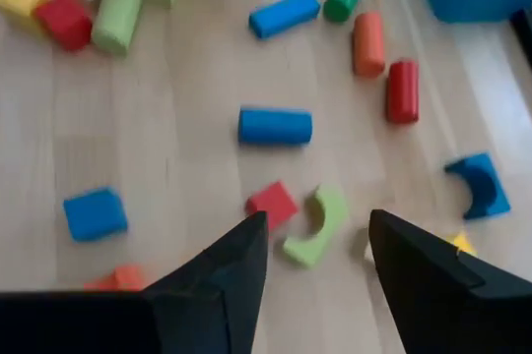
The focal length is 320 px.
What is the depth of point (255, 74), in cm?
31.4
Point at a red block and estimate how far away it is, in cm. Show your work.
Position in the image: (272, 201)
Edges: (260, 192), (281, 223)
Size in pixels = sqrt((281 - 260)^2 + (223 - 192)^2) = 37 px
True size: about 2.9 cm
Depth = focal length * true size / size in pixels = 320 * 2.9 / 37 = 25.1 cm
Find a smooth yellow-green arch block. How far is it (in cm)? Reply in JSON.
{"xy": [304, 250], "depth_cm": 24.5}
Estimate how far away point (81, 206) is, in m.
0.220
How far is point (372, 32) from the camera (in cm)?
32.6
